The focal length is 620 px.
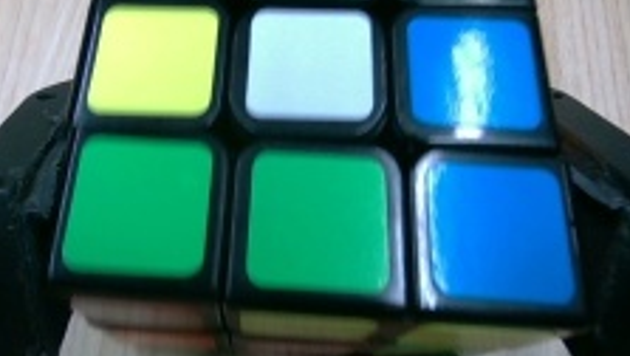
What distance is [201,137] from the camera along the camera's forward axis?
70 millimetres

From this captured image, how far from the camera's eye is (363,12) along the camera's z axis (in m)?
0.078

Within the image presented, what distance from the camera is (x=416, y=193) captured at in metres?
0.069

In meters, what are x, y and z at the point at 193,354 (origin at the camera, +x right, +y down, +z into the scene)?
(-0.023, 0.032, 0.113)

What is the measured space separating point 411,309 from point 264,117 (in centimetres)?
2.7

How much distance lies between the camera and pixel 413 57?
7.6cm

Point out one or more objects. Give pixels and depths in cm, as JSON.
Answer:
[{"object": "cube", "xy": [315, 80], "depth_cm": 7.4}]

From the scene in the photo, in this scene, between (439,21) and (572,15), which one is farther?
(572,15)

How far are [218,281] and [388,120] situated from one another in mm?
27

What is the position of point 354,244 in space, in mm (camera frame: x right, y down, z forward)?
(4, 7, 66)

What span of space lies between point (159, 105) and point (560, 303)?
48 millimetres

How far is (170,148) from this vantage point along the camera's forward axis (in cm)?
7.0

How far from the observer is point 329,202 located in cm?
6.8

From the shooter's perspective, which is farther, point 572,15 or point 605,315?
point 572,15

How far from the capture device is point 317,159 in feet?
0.229

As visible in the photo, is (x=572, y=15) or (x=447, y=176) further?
(x=572, y=15)

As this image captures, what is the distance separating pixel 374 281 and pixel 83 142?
3.6cm

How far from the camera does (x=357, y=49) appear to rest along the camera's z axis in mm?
76
